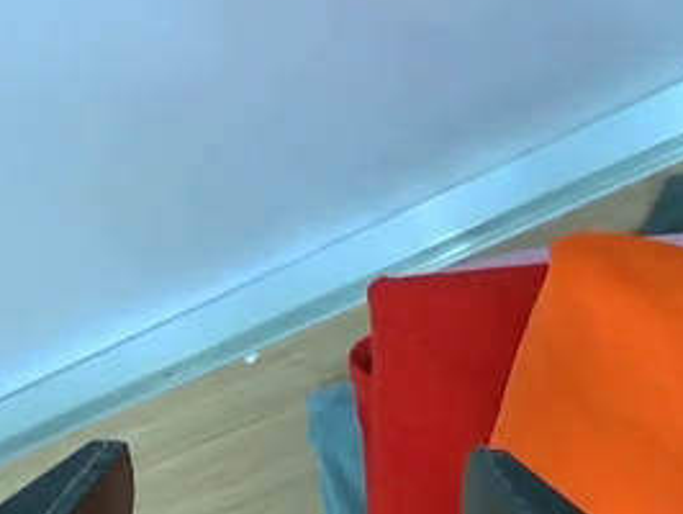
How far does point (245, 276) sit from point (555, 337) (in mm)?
205

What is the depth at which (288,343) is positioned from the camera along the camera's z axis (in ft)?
1.49

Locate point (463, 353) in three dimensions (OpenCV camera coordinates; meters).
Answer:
(0.039, 0.031, 0.321)

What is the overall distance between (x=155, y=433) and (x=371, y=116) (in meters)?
0.19

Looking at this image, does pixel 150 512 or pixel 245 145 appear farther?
pixel 150 512

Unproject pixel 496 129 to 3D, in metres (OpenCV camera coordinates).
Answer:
(0.063, -0.051, 0.421)

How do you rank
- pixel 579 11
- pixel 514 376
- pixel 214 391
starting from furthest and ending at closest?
pixel 214 391
pixel 579 11
pixel 514 376

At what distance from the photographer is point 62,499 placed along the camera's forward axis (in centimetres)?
11.5

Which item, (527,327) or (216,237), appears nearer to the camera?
(527,327)

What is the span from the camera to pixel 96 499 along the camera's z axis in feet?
0.41

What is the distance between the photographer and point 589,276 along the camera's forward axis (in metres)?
0.29

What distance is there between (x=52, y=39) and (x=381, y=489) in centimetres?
17.2

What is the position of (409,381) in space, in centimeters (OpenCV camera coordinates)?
(2.2, 4.1, 32.6)

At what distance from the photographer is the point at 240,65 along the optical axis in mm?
322

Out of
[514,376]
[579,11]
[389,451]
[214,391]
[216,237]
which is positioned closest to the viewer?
[514,376]

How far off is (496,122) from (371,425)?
0.14 m

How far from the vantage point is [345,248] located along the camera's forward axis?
45.8 cm

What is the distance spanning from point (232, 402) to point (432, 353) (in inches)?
6.27

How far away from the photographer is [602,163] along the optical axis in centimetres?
43.4

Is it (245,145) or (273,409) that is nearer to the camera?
(245,145)

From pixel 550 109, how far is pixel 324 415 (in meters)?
0.16

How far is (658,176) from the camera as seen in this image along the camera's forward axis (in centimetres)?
41.5

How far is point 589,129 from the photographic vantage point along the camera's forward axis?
44.0cm
